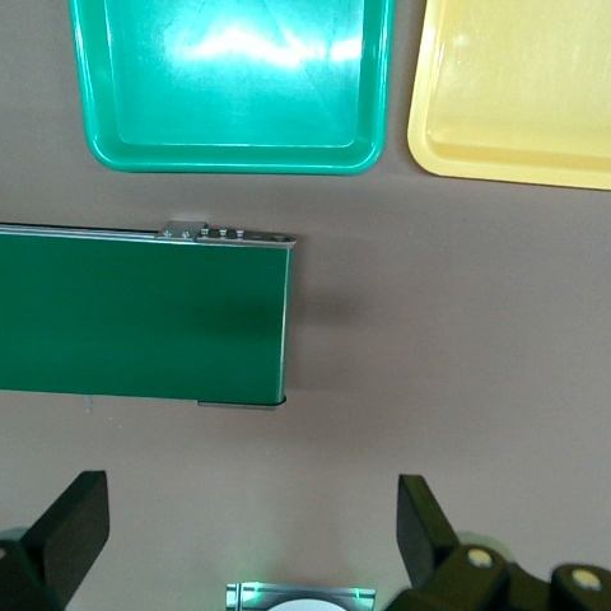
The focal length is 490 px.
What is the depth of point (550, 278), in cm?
47.8
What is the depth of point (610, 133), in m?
0.430
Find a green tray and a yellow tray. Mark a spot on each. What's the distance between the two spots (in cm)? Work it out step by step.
Green tray: at (197, 85), depth: about 41.9 cm
Yellow tray: at (547, 92), depth: about 41.7 cm
Offset across the image: about 29.9 cm
Depth offset = 41.9 - 41.7 = 0.2 cm
Total distance = sqrt(offset across the image^2 + depth offset^2) = sqrt(29.9^2 + 0.2^2) = 29.9 cm
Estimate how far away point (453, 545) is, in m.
0.112
